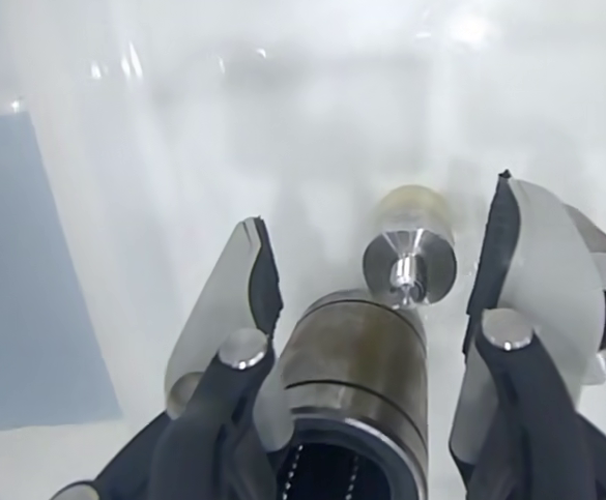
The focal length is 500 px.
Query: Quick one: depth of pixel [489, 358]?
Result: 7.9 cm, roughly.
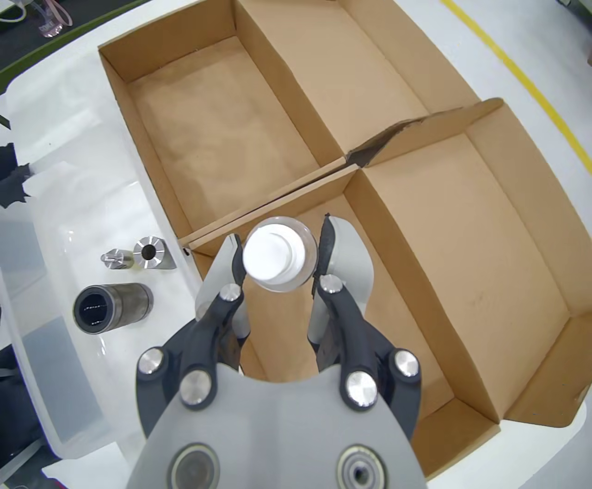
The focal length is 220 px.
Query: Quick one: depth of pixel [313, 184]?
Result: 24.5 cm, roughly.
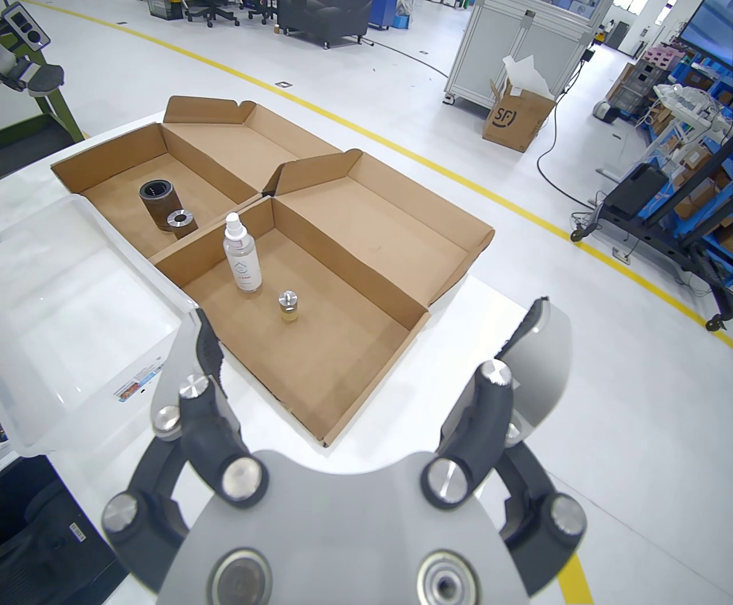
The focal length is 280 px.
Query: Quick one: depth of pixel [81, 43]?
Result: 256.1 cm, roughly.
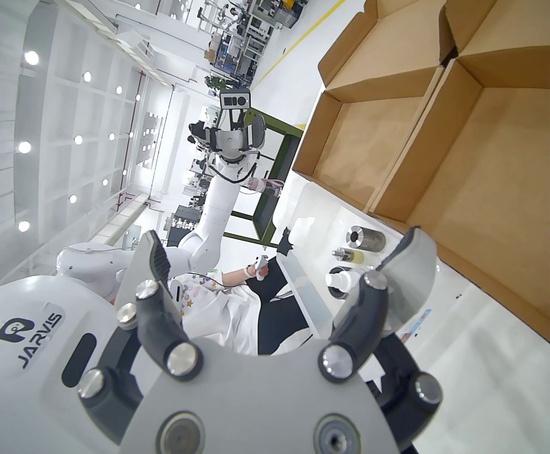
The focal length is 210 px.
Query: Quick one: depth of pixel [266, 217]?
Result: 125.8 cm, roughly.
